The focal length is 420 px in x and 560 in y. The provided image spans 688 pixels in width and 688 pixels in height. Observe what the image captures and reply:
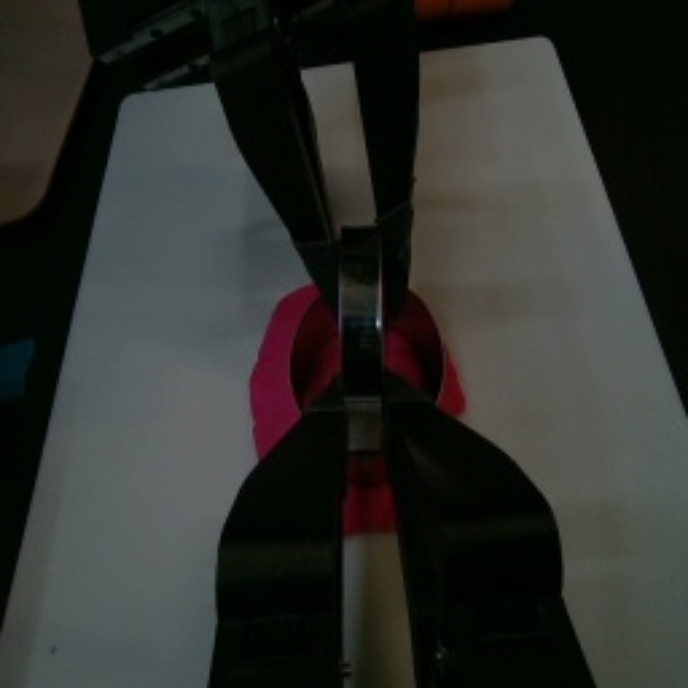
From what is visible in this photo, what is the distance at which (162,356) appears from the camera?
0.539 ft

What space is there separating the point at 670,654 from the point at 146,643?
0.531ft

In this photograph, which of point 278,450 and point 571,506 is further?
point 571,506

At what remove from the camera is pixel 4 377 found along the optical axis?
0.164 metres

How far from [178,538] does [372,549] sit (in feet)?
0.218

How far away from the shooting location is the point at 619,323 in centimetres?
15.9

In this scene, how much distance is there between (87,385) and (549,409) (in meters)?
0.174

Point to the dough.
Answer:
(291, 377)

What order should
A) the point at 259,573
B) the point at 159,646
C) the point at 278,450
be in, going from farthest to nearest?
the point at 159,646 → the point at 278,450 → the point at 259,573

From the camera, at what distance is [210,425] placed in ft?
0.509

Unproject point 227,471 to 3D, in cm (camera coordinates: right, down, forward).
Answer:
(-4.3, 3.3, 15.0)

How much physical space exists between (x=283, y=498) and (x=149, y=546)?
0.285 ft

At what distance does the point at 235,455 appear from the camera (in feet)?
0.496

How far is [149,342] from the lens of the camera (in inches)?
6.54

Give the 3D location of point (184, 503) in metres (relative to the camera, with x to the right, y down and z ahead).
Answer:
(-0.057, 0.041, 0.147)

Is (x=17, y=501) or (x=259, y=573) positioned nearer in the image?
(x=259, y=573)

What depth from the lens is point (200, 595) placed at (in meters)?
0.138

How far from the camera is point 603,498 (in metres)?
0.140
